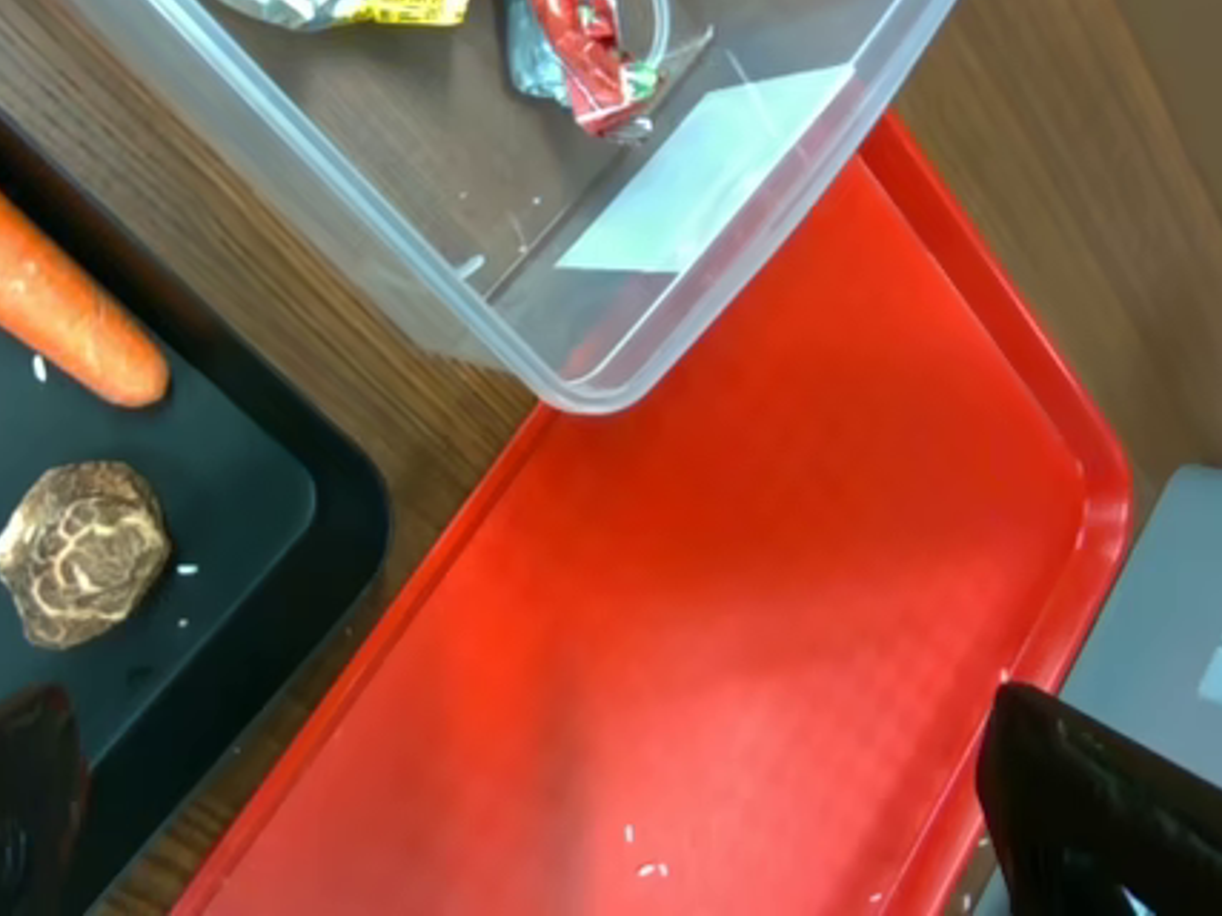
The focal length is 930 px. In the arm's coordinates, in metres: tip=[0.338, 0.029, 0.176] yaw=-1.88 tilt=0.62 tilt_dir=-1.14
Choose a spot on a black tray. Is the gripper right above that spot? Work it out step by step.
Black tray: at (210, 445)
Going straight down, the gripper lands at: (225, 488)
Error right in the image ≈ -0.004 m
Error up in the image ≈ 0.012 m
Image right, in the arm's axes = (cos(yaw), sin(yaw)) = (cos(-1.88), sin(-1.88)) = (-0.304, -0.953)
Image up, in the arm's axes = (-sin(yaw), cos(yaw)) = (0.953, -0.304)
Move = error right × image right + error up × image up = -0.004 × (-0.304, -0.953) + 0.012 × (0.953, -0.304) = (0.013, 0.000) m
Goal = tip + move = (0.338, 0.029) + (0.013, 0.000) = (0.351, 0.029) m
Distance to move = √(0.013² + 0.000²) = 0.013 m
Lined up (within 0.02 m)? 0.013 < 0.02, so yes
